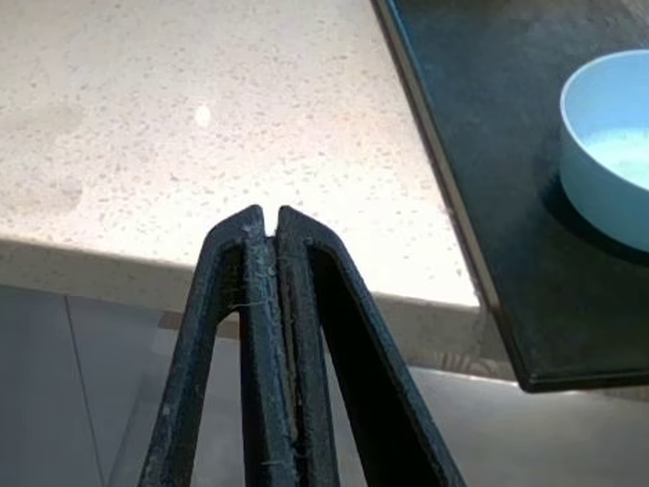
Q1. What's the range from the camera to the tray at x=468, y=51 in inches?
A1. Roughly 22.5 in

Q2. which one is more distant the spot at x=33, y=287 or the spot at x=100, y=338
A2. The spot at x=100, y=338

Q3. Camera distance of the spot at x=393, y=280 in inches?
A3. Roughly 17.4 in

Q4. what is distance of the spot at x=90, y=469 to the camera
Give it in inches.
A4. Roughly 39.7 in

Q5. At what distance from the camera does the spot at x=38, y=187 appear in inches?
A5. Roughly 18.3 in

Q6. Now determine: the spot at x=487, y=435 or the spot at x=610, y=154, which is farther from the camera?
A6. The spot at x=487, y=435

Q7. Give me the direct distance from the tray at x=468, y=51 to the spot at x=33, y=287. Give it in inches.
A7. Roughly 11.7 in

Q8. Measure how far the spot at x=90, y=469 and the spot at x=38, y=187 are from each other. Give it in inches.
A8. Roughly 24.8 in

